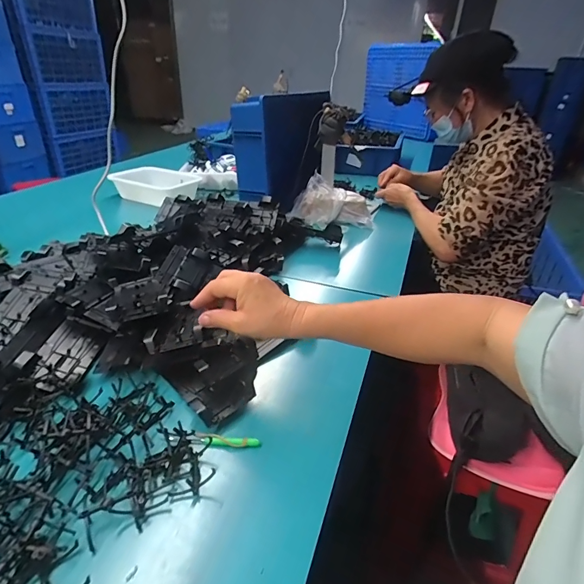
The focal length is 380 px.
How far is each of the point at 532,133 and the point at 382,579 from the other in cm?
107.0

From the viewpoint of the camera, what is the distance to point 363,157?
1465mm

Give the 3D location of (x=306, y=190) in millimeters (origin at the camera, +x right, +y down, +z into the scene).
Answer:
(40, -269, 1015)

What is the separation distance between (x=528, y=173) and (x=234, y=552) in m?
0.96

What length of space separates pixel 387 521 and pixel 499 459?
34.4 cm

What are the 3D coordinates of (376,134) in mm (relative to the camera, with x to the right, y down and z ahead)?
(373, -695, 1695)

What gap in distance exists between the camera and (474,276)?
104.9 cm

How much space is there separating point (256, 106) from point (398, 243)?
0.49 metres

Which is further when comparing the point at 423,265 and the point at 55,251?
the point at 423,265

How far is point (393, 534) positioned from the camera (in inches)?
34.00

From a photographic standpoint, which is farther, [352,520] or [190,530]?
[352,520]

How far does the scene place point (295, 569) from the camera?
38.1 cm

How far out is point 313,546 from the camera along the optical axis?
40.9cm

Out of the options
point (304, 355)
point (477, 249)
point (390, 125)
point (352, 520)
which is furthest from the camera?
point (390, 125)

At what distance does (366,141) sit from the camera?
164.1 cm

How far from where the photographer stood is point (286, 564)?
1.251 feet

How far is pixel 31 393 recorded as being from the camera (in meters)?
0.47

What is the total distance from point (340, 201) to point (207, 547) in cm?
85.0

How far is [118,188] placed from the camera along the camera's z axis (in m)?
1.13

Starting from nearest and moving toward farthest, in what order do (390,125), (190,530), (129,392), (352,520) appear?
(190,530)
(129,392)
(352,520)
(390,125)

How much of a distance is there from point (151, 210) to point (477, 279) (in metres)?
0.96

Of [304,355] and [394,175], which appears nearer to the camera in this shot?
[304,355]

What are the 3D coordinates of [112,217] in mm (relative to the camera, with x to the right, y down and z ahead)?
(-540, -222, 1150)
